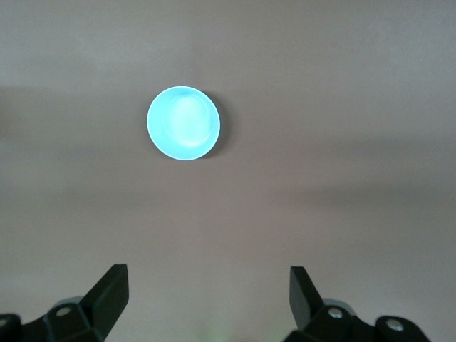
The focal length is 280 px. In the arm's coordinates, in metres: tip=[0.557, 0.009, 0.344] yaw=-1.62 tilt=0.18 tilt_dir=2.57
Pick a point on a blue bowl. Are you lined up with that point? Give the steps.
Blue bowl: at (182, 117)
Spot straight below the gripper: (239, 152)
Offset right in the image: about -0.099 m
Offset up in the image: about 0.064 m
Image right, in the arm's axes = (cos(yaw), sin(yaw)) = (cos(-1.62), sin(-1.62)) = (-0.049, -0.999)
Image up, in the arm's axes = (-sin(yaw), cos(yaw)) = (0.999, -0.049)
Move = offset right * image right + offset up * image up = -0.099 * (-0.049, -0.999) + 0.064 * (0.999, -0.049) = (0.069, 0.096) m
Target = tip + move = (0.557, 0.009) + (0.069, 0.096) = (0.626, 0.105) m
Distance to move = sqrt(0.069^2 + 0.096^2) = 0.118 m
Lined up (within 0.02 m)? 0.118 >= 0.02, so no
